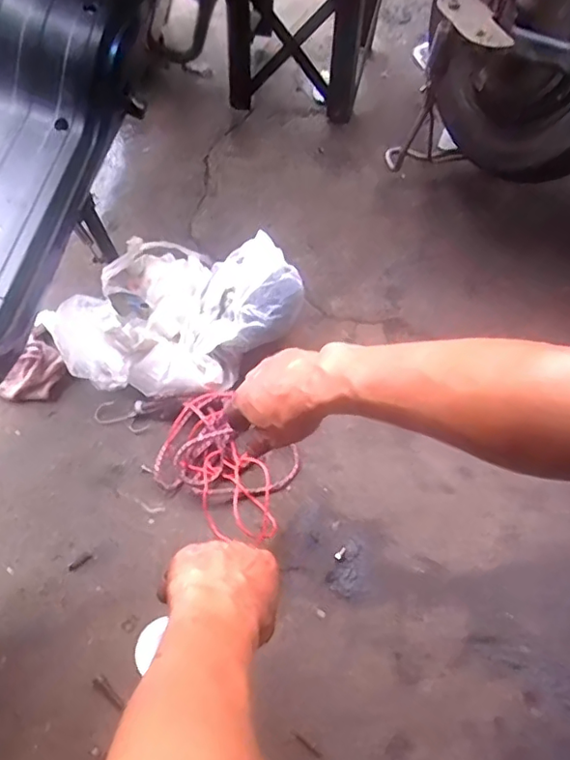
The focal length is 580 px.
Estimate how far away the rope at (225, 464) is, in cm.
67.2
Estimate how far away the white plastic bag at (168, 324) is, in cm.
74.9
